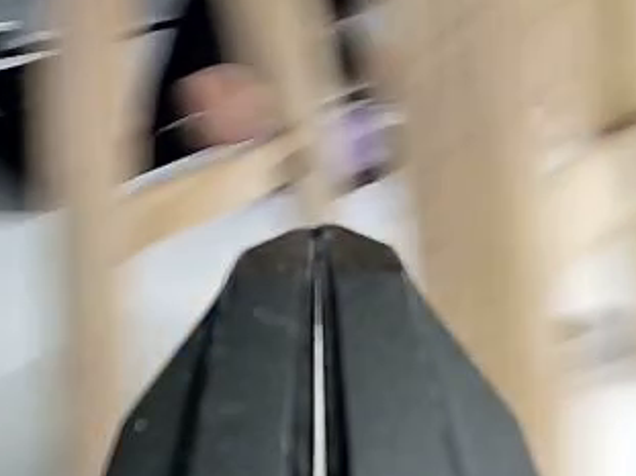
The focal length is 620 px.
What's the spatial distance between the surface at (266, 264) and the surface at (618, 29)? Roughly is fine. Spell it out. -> Twenty-two centimetres
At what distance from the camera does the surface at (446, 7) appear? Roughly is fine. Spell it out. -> Thirteen centimetres
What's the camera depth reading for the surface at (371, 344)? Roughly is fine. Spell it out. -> Seven centimetres
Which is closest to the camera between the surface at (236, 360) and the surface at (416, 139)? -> The surface at (236, 360)
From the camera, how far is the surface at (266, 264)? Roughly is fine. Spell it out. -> Eight centimetres
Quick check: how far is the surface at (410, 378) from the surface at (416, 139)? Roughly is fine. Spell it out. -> Eight centimetres
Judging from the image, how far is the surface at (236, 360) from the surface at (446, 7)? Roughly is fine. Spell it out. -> Nine centimetres
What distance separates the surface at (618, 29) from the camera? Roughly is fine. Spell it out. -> Twenty-four centimetres
